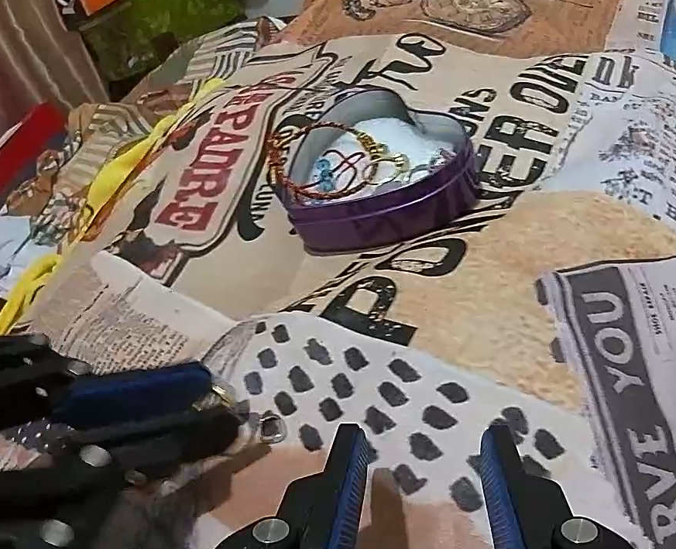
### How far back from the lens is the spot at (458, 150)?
22.5 cm

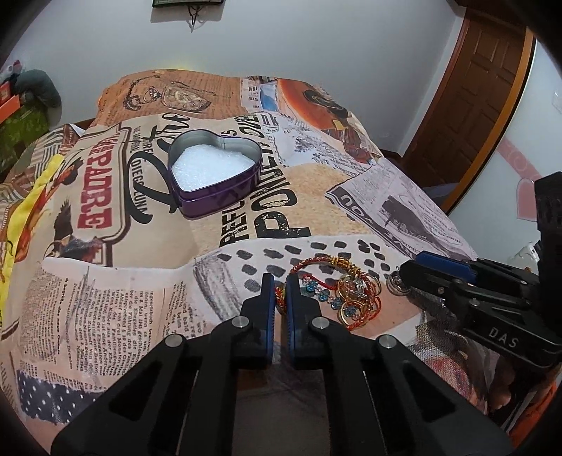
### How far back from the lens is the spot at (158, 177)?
21.2 cm

